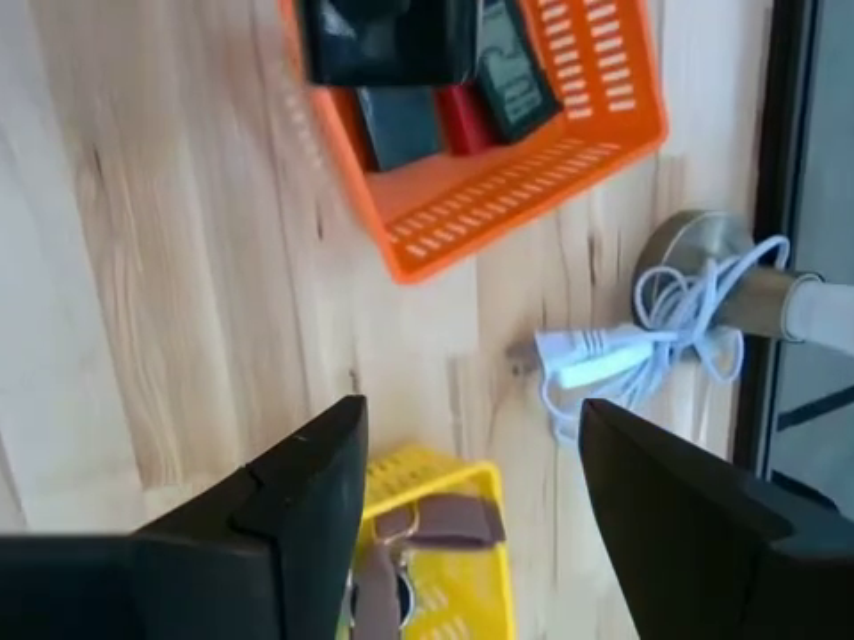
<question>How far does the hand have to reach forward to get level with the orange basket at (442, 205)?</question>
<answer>18.2cm</answer>
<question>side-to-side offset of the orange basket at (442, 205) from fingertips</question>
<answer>Left 0.1cm</answer>
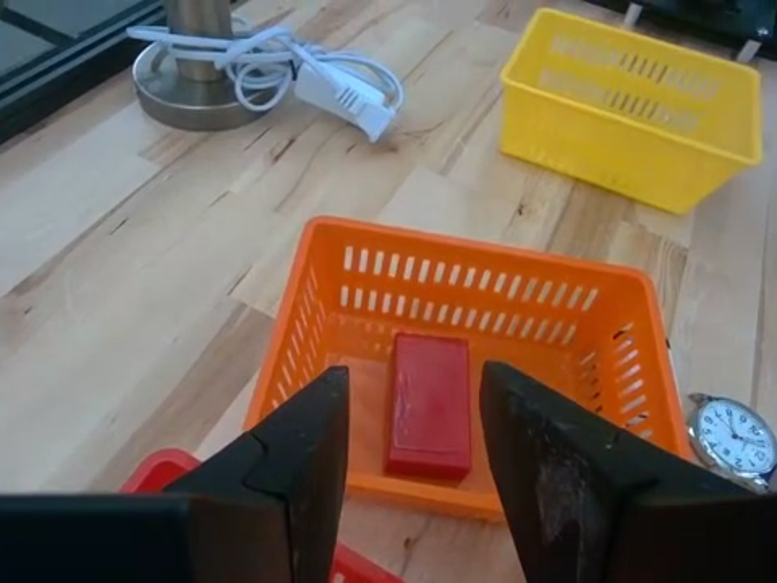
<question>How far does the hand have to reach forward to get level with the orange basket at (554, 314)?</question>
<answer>13.9cm</answer>
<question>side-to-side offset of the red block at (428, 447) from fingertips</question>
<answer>Right 1.2cm</answer>
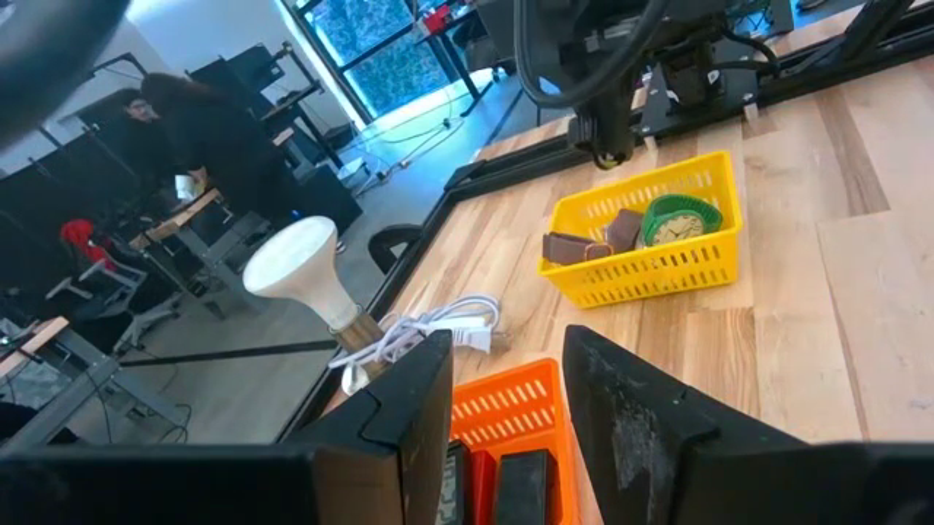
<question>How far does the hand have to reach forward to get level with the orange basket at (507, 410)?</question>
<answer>18.0cm</answer>
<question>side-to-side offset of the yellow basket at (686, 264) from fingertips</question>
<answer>Right 14.6cm</answer>
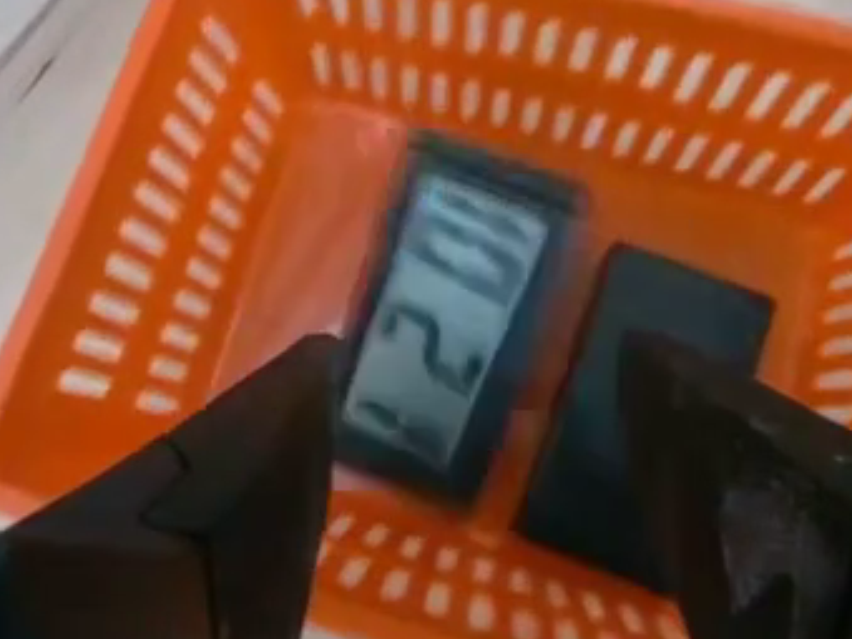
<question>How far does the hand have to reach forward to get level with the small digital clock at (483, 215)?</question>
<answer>5.0cm</answer>
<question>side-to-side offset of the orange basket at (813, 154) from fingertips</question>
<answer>Right 7.0cm</answer>
